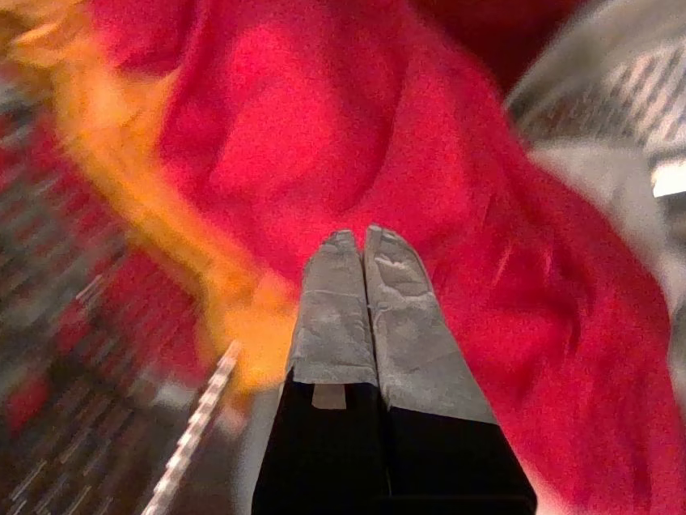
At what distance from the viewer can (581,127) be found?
0.30 m

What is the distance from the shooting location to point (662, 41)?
284 mm

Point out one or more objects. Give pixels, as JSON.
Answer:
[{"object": "laundry", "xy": [365, 135]}]

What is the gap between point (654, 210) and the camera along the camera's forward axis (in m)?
0.28

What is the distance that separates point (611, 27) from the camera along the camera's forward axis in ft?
0.91

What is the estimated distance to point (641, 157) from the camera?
11.73 inches

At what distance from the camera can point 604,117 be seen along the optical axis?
0.984 ft

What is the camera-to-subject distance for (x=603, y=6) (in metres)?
0.27
